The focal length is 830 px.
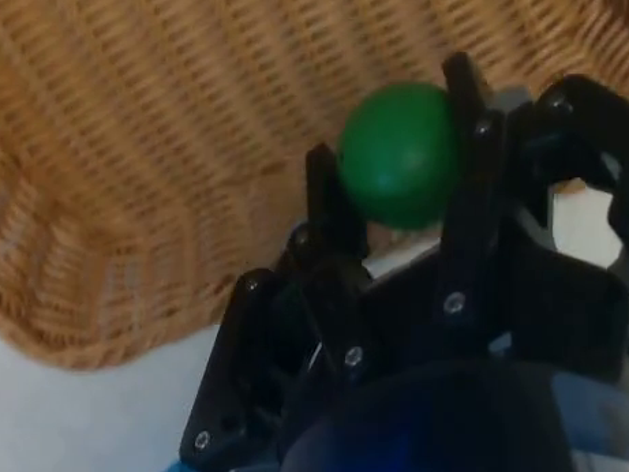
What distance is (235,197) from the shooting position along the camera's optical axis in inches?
13.81

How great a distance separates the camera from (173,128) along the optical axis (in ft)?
1.12

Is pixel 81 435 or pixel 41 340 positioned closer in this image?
pixel 41 340

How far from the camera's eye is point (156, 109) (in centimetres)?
33.7

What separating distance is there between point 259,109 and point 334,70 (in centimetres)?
3.5

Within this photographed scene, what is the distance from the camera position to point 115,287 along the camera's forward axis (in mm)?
360

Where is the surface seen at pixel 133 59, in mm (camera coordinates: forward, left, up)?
(326, 71, 69)

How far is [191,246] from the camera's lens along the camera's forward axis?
352 millimetres

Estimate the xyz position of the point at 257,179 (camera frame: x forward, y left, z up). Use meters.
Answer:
(0.348, 0.024, 0.024)

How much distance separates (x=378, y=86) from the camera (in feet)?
1.08

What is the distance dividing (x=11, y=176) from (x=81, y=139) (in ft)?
0.12

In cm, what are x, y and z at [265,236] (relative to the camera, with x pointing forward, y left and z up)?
(33.3, 2.0, 0.0)

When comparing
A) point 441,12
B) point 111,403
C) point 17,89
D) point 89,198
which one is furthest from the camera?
point 111,403

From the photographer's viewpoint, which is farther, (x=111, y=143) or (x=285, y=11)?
(x=111, y=143)

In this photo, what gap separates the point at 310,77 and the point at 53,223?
5.13 inches

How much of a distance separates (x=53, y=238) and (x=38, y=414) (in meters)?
0.13

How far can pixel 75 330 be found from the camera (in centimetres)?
35.1

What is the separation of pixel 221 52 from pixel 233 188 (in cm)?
5.8

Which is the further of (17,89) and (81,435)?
(81,435)

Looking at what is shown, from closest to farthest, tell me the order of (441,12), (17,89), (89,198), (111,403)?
(441,12) → (17,89) → (89,198) → (111,403)

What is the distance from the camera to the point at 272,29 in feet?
1.04

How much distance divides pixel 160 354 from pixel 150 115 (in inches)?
5.33

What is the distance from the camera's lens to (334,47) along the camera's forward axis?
12.62 inches
